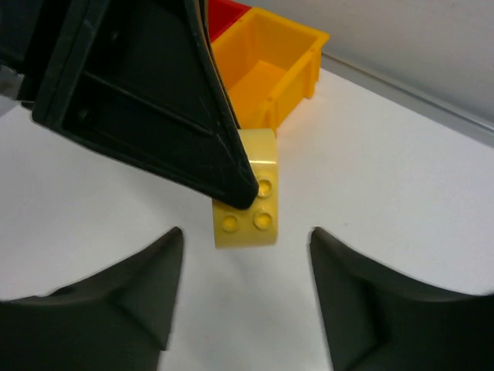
how far sideways is the yellow lego from the tool tip
2 mm to the right
